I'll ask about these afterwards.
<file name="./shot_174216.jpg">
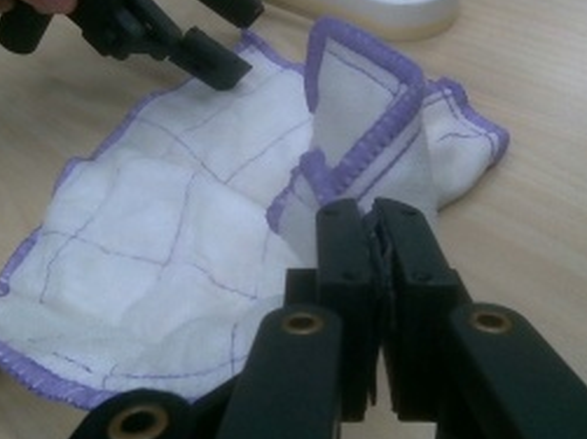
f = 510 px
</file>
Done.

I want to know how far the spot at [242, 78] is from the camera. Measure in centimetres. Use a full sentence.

The z-distance from the camera to the spot at [242, 78] is 29.0 centimetres.

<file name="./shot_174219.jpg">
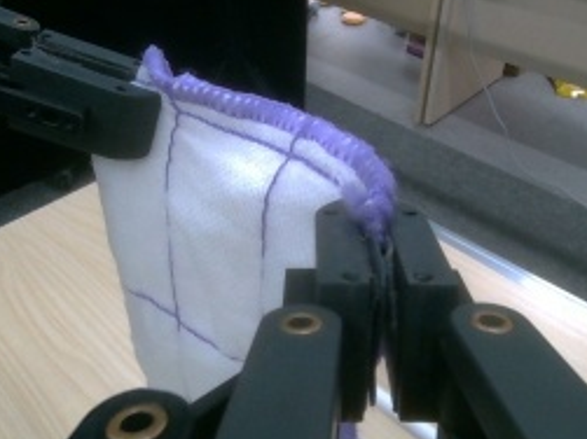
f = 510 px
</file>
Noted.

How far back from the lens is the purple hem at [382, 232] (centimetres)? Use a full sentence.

Along the camera's viewing axis, the purple hem at [382, 232] is 9.6 centimetres out.

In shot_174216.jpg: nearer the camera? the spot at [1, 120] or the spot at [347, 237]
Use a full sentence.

Of the spot at [1, 120] and the spot at [347, 237], nearest the camera position is the spot at [347, 237].

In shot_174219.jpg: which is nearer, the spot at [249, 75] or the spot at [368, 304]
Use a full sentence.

Between the spot at [249, 75] and the spot at [368, 304], the one more in the foreground is the spot at [368, 304].

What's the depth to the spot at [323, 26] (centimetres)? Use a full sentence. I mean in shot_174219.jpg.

The spot at [323, 26] appears at a camera distance of 254.5 centimetres.

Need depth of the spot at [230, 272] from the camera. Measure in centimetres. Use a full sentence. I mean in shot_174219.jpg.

Relative to the camera, the spot at [230, 272] sits at a depth of 15.1 centimetres.

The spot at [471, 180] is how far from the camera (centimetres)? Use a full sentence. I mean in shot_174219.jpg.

The z-distance from the camera to the spot at [471, 180] is 161.0 centimetres.

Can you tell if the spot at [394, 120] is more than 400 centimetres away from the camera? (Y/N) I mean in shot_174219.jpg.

N

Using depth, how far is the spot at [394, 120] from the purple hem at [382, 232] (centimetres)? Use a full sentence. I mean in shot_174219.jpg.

From the spot at [394, 120] to the purple hem at [382, 232] it is 186.7 centimetres.

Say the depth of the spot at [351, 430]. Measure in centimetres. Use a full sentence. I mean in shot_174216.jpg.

Relative to the camera, the spot at [351, 430] sits at a depth of 17.9 centimetres.

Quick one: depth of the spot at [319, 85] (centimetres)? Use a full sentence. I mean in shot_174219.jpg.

The depth of the spot at [319, 85] is 210.9 centimetres.

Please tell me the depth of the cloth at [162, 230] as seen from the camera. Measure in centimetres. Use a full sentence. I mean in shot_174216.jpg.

The distance between the lens and the cloth at [162, 230] is 23.2 centimetres.

